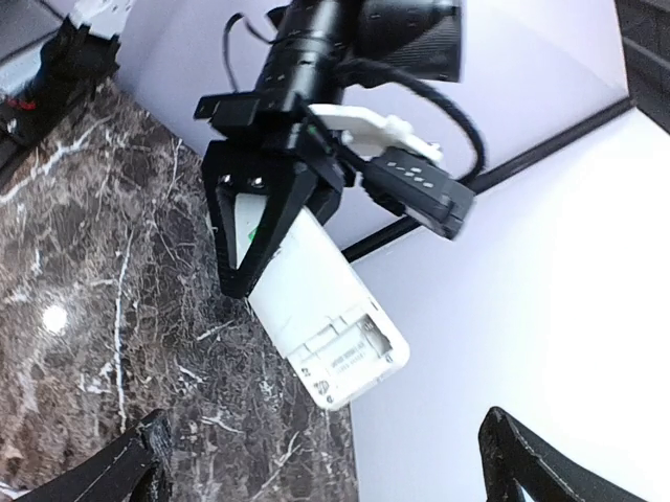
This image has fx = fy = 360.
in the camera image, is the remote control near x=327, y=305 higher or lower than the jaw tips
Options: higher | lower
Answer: higher
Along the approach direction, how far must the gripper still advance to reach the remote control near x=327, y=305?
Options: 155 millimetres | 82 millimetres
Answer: 82 millimetres
